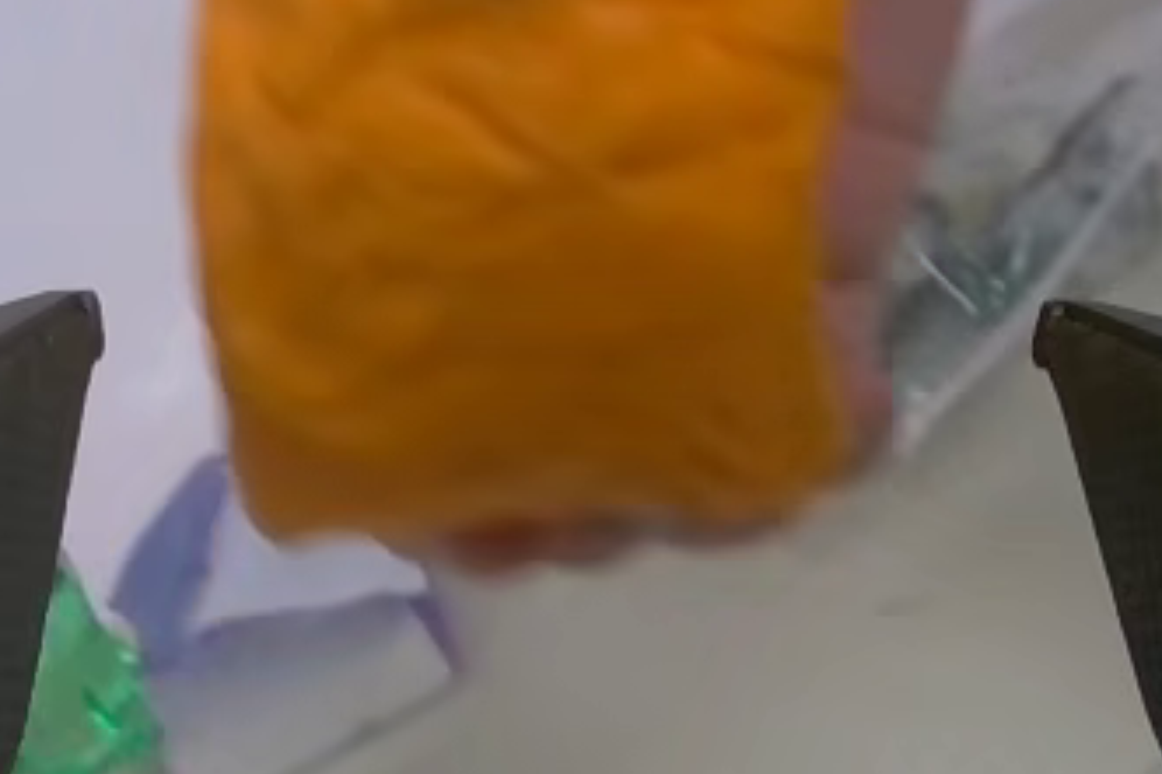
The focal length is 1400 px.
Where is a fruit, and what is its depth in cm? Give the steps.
Pixel: (523, 180)
Edges: (190, 219), (831, 162)
Span in pixels = √((831 − 190)² + (219 − 162)²) = 644 px
Actual span ≈ 5.0 cm
Distance from the camera = focal length × actual span / span in pixels = 1400 × 5.0 / 644 = 10.9 cm
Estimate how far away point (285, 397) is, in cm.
11.1
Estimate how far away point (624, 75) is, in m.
0.099
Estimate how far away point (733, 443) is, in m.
0.112
